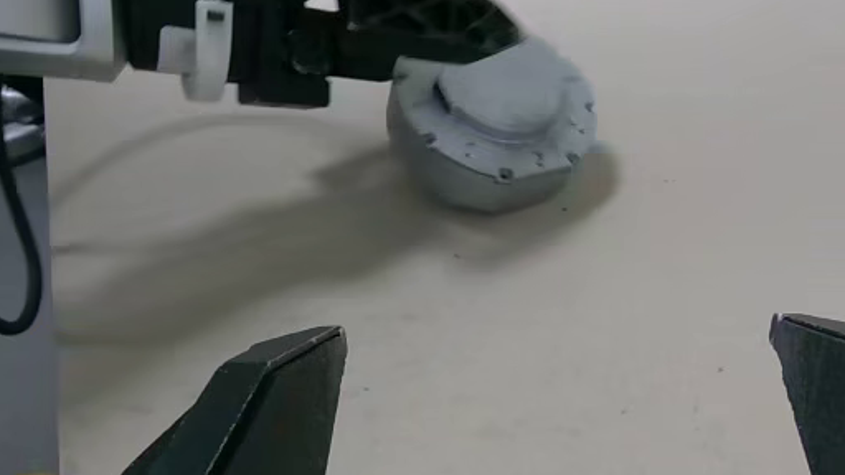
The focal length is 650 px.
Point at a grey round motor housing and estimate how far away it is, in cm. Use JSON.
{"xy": [461, 177], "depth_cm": 25.8}
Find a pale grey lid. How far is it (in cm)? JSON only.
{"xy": [509, 89], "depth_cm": 26.6}
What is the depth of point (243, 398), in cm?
7.2
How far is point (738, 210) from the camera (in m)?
0.277
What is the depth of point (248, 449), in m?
0.067
